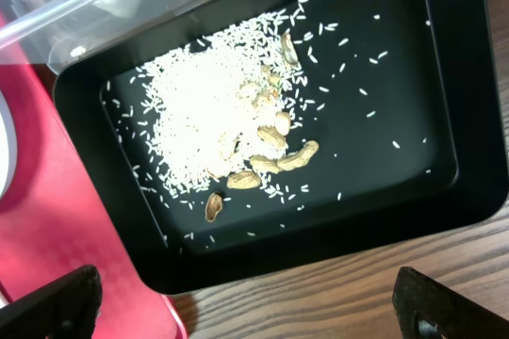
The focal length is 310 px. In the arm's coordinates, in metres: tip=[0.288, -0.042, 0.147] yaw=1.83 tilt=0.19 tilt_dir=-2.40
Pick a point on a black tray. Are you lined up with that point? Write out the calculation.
Black tray: at (431, 84)
Spot straight below the gripper: (264, 163)
Error right in the picture ≈ 0.117 m
Error up in the picture ≈ 0.061 m
Picture right, in the arm's axes = (cos(yaw), sin(yaw)) = (cos(1.83), sin(1.83)) = (-0.256, 0.967)
Picture up, in the arm's axes = (-sin(yaw), cos(yaw)) = (-0.967, -0.256)
Move = error right * picture right + error up * picture up = 0.117 * (-0.256, 0.967) + 0.061 * (-0.967, -0.256) = (-0.089, 0.098) m
Goal = tip + move = (0.288, -0.042) + (-0.089, 0.098) = (0.199, 0.056) m
Distance to move = sqrt((-0.089)^2 + 0.098^2) = 0.132 m
Lined up (within 0.02 m)? 0.132 >= 0.02, so no
